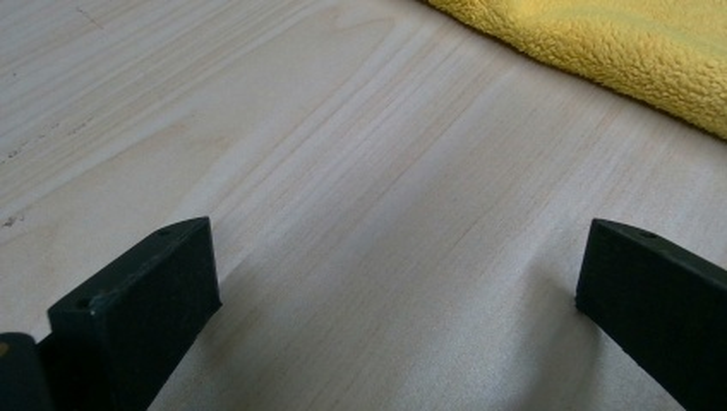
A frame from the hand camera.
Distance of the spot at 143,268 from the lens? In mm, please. 62 millimeters
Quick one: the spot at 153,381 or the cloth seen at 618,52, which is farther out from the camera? the cloth seen at 618,52
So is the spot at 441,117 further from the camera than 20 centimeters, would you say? no
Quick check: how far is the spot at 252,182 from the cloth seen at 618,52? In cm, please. 12.5 centimeters
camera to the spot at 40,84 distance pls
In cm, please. 13.1 centimeters
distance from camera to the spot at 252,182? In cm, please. 11.3 centimeters
